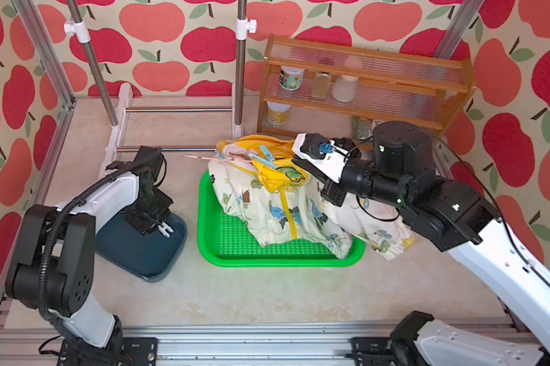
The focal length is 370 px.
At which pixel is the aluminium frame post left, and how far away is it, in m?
(38, 28), 1.038 m
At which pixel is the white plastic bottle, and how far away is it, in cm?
(345, 87), 100.8 cm
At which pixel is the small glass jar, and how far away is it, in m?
(321, 78), 0.970 m
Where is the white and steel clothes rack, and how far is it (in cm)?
(75, 27), 82.0 cm
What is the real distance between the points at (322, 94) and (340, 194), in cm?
47.2
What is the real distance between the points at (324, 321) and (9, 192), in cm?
77.9
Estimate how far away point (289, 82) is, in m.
1.02
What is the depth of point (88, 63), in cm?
90.5
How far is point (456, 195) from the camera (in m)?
0.47
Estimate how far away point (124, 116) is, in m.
1.15
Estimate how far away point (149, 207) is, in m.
0.78
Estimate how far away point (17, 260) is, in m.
0.47
